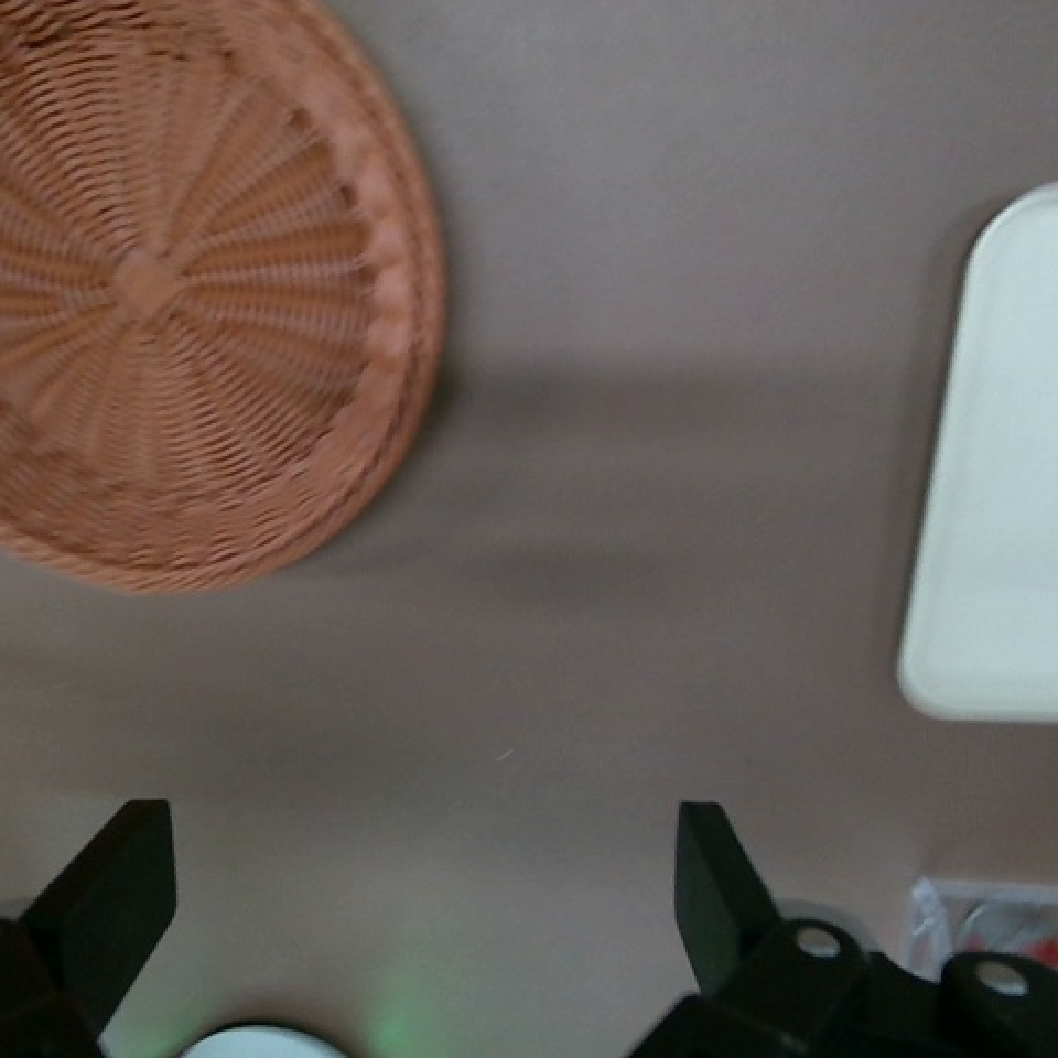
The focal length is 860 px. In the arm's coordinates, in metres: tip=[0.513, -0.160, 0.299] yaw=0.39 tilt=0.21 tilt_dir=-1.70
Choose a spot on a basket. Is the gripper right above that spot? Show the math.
Basket: at (124, 265)
Where the gripper would land: (527, 447)
Gap right in the image ≈ -0.197 m
Gap up in the image ≈ 0.093 m
Image right, in the arm's axes = (cos(yaw), sin(yaw)) = (cos(0.39), sin(0.39)) = (0.925, 0.380)
Image up, in the arm's axes = (-sin(yaw), cos(yaw)) = (-0.380, 0.925)
Move = gap right * image right + gap up * image up = -0.197 * (0.925, 0.380) + 0.093 * (-0.380, 0.925) = (-0.218, 0.011) m
Target = tip + move = (0.513, -0.160) + (-0.218, 0.011) = (0.295, -0.149) m
Length of the move = sqrt((-0.218)^2 + 0.011^2) = 0.218 m
Lined up (within 0.02 m)? 0.218 >= 0.02, so no
